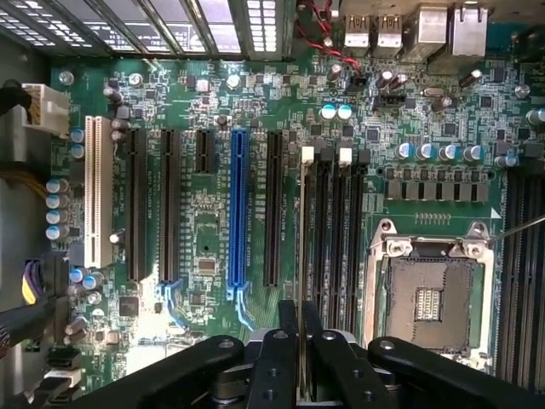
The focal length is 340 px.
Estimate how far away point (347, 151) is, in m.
0.18
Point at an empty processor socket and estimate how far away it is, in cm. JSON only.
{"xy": [426, 294], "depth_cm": 20.1}
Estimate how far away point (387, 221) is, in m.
0.20
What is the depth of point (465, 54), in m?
0.17
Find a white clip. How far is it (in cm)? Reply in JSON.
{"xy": [308, 153], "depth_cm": 18.2}
